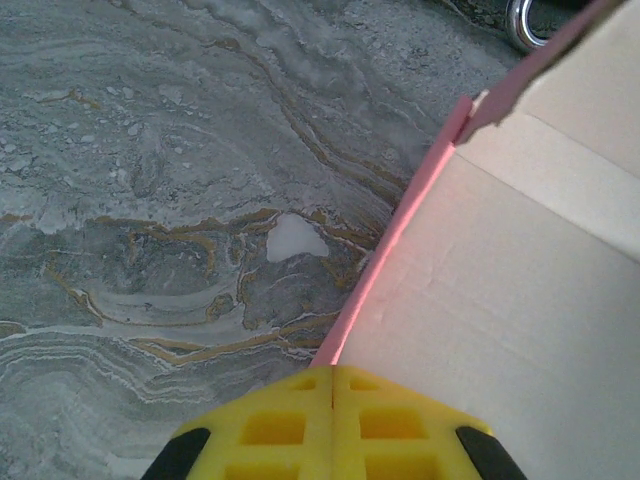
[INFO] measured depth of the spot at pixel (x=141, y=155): 14.1 cm
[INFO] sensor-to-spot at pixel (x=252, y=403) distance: 7.2 cm
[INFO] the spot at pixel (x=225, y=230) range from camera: 13.6 cm
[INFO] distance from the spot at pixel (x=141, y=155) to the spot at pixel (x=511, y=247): 14.1 cm
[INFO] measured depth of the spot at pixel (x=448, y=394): 12.8 cm
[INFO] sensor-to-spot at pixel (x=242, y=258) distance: 13.3 cm
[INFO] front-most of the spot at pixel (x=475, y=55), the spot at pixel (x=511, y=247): the spot at pixel (x=511, y=247)
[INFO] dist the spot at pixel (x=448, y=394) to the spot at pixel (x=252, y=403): 8.1 cm
